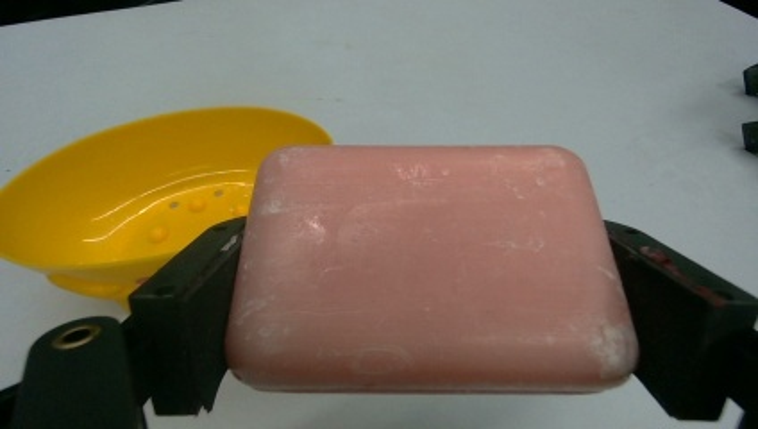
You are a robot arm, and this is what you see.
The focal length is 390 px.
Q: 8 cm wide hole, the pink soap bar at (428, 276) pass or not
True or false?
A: True
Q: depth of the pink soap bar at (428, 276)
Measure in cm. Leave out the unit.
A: 7.0
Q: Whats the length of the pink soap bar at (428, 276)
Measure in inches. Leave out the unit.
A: 2.7
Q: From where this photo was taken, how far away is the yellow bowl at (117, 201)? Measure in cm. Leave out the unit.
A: 16.8
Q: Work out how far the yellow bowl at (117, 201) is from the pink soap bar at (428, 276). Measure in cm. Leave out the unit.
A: 15.8
